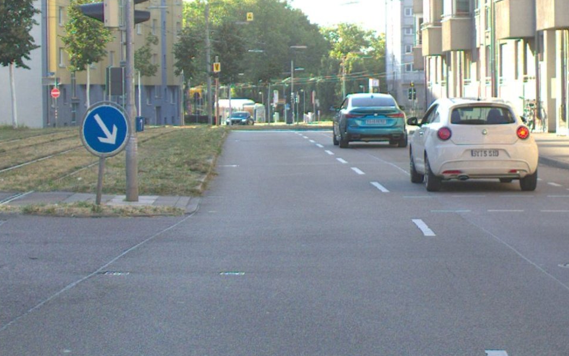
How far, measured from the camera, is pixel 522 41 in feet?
237

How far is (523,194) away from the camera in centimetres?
2991

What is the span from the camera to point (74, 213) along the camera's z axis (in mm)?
23814

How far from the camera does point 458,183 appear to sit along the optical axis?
30.6 m

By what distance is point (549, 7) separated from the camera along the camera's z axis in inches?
2482

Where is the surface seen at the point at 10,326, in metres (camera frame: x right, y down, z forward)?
(-1.73, 0.93, 12.83)

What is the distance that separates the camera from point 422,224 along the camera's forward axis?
23.2 metres

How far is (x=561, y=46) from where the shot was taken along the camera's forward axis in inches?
2452

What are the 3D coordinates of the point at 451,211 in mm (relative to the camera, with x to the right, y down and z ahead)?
(2107, 415, 25517)

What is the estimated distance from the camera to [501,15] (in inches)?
3019

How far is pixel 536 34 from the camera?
63.1 m

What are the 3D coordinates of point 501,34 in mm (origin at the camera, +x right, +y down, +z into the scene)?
(8280, -5446, 77203)
